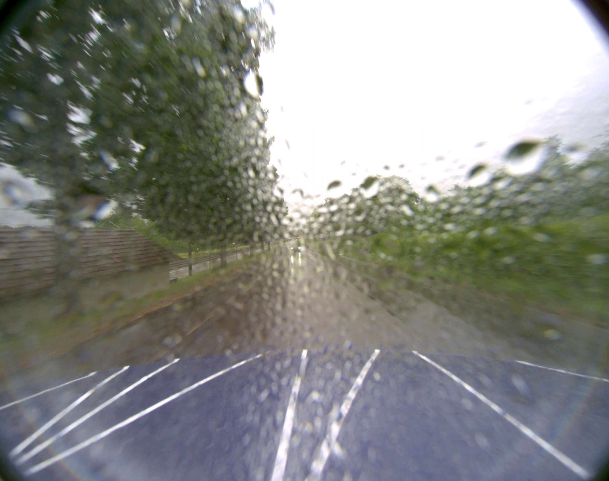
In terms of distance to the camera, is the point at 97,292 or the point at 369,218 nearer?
the point at 97,292

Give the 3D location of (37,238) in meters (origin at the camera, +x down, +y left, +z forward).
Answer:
(-0.16, 10.55, 8.42)

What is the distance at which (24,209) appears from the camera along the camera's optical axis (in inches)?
164

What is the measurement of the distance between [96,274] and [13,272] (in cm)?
197

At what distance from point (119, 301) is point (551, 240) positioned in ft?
51.5

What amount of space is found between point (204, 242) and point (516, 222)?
19.3 meters

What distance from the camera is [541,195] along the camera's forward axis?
42.9ft

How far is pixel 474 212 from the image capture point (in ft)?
53.1

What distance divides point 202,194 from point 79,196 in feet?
11.2

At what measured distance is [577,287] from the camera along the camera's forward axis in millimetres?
4609

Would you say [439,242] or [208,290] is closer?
[208,290]

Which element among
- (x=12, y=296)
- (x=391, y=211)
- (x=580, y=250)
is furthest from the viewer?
(x=391, y=211)

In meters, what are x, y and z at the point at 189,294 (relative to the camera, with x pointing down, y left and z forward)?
(1.50, 3.37, 6.23)

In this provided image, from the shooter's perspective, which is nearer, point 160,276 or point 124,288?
point 124,288

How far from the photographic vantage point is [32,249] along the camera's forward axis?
7.74m

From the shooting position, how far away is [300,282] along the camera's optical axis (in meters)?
8.98

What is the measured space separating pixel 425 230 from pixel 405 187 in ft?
53.4

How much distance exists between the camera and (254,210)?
14929 mm

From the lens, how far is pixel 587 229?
5.47 meters

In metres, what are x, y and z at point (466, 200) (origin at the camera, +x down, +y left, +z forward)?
(-3.69, -14.19, 18.90)

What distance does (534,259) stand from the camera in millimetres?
5575

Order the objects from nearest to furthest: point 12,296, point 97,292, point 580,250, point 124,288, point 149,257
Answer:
1. point 580,250
2. point 12,296
3. point 97,292
4. point 124,288
5. point 149,257

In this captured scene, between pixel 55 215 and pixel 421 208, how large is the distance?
33989 millimetres
